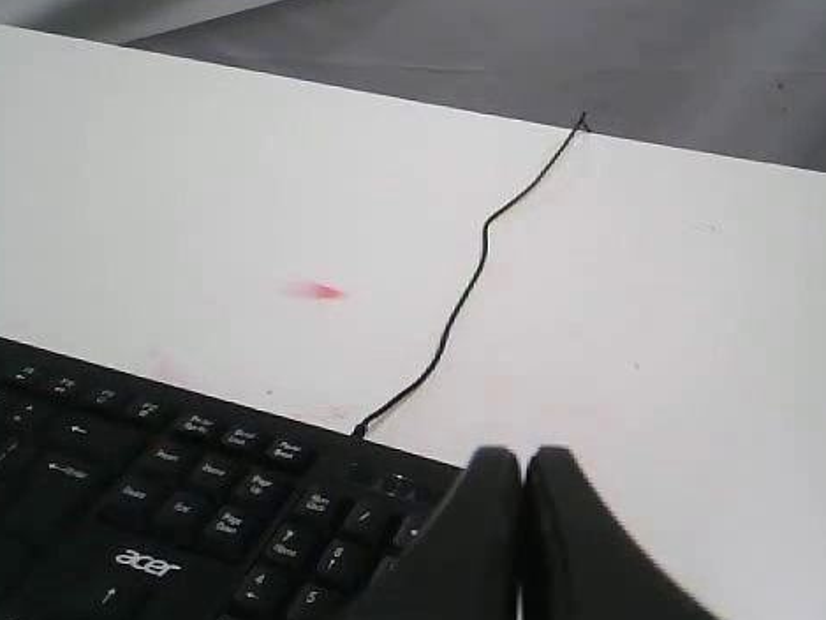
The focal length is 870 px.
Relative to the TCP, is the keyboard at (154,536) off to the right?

no

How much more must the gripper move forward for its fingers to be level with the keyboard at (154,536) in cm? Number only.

15.2

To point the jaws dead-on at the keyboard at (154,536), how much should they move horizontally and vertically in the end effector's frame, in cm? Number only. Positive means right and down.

-12.1, 10.1

